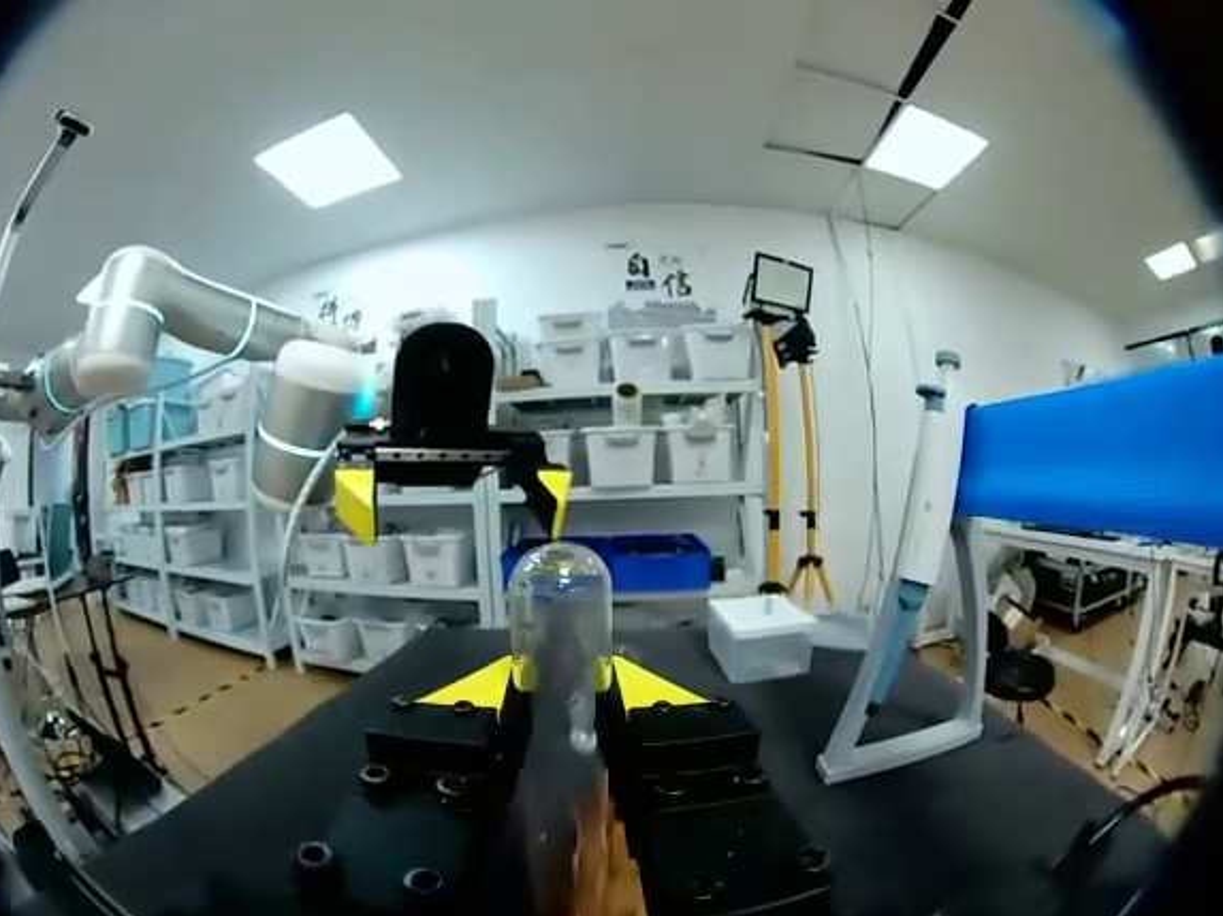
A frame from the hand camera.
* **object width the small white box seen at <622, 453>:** 0.8 ft
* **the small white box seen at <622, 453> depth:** 5.6 ft
